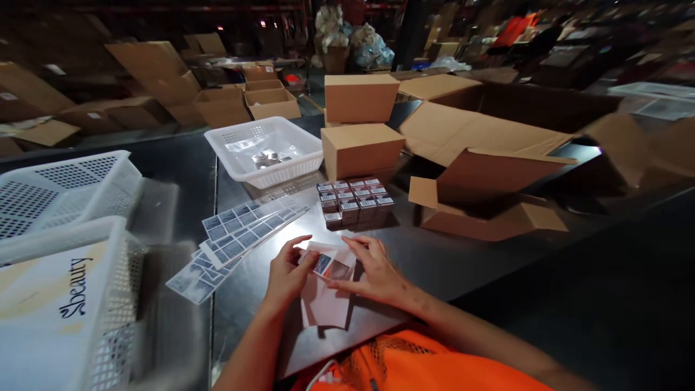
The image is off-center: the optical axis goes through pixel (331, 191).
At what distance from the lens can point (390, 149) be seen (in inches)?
15.93

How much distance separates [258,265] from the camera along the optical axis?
0.390 m

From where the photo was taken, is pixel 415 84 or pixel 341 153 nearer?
pixel 341 153

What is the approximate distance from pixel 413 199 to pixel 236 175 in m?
0.453

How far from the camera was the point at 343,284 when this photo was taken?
10.89 inches

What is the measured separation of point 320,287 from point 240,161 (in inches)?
23.14

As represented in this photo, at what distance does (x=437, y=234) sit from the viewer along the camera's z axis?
43.9 cm

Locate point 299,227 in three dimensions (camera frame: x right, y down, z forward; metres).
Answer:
(-0.275, 0.409, 1.481)

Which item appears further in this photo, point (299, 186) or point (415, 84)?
point (415, 84)

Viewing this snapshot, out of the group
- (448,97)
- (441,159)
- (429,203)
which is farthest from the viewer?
(448,97)

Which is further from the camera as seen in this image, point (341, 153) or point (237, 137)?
point (237, 137)

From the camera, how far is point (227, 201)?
541mm

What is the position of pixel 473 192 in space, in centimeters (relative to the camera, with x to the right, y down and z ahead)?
(33.8, 0.0, 40.5)

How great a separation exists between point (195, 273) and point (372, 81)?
700mm

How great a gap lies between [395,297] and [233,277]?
0.331 meters

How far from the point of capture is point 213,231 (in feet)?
1.485

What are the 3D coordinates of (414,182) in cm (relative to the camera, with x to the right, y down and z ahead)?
(20.9, -3.4, 42.6)

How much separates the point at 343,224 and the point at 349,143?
0.263 metres

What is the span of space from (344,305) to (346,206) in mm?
238

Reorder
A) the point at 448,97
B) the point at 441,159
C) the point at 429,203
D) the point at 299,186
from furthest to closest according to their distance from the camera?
the point at 448,97
the point at 299,186
the point at 441,159
the point at 429,203

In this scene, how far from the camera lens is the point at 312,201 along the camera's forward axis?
0.534 meters

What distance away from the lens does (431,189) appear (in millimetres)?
406

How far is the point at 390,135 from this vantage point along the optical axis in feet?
1.338
